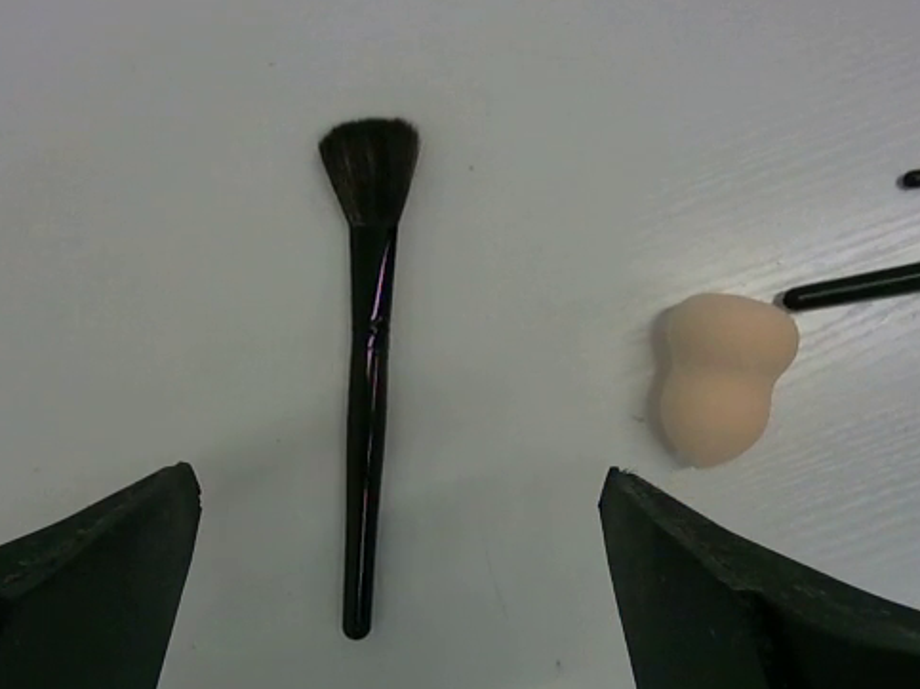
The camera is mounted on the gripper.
On which side of the peach sponge, right or left as the camera sees it, should a brace go so it doesn't tip when the gripper pushes it sideways?
=> right
To push the peach sponge away from the gripper, which side of it should your hand go on, left or right, as seen from the camera?
=> left
